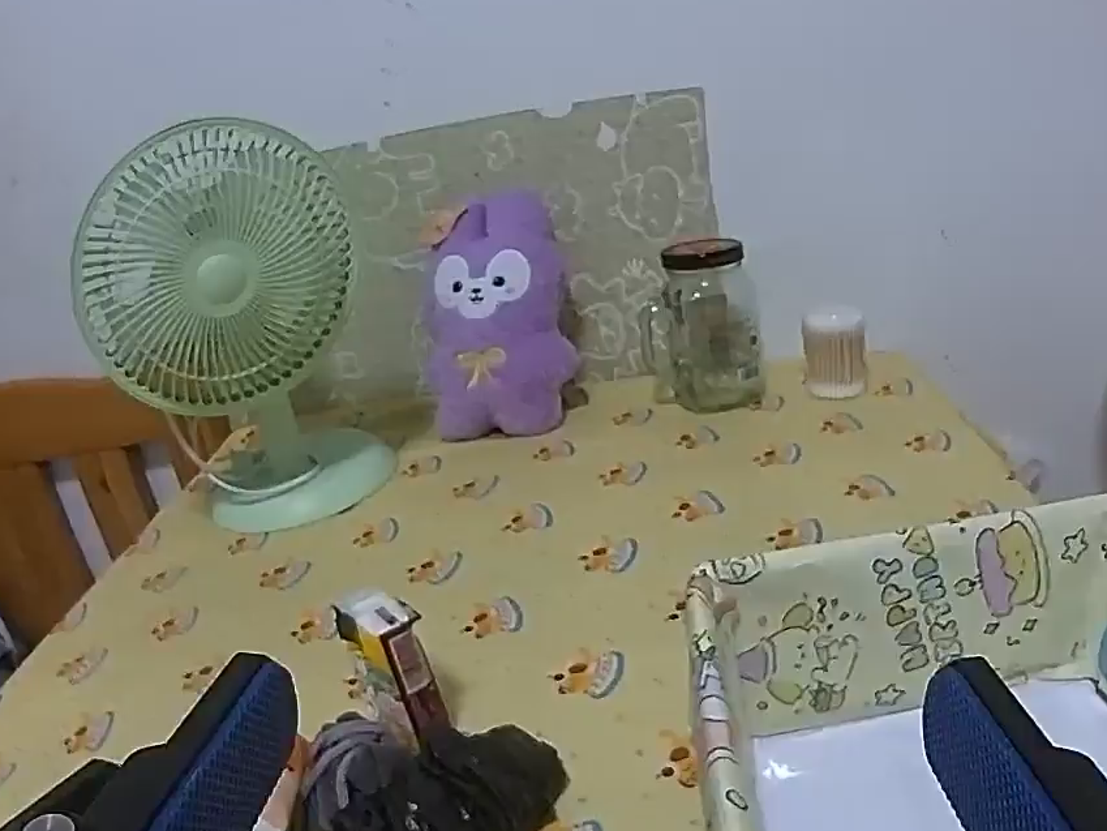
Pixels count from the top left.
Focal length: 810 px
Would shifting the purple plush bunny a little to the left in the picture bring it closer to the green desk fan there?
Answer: yes
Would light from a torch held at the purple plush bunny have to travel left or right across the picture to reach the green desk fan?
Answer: left
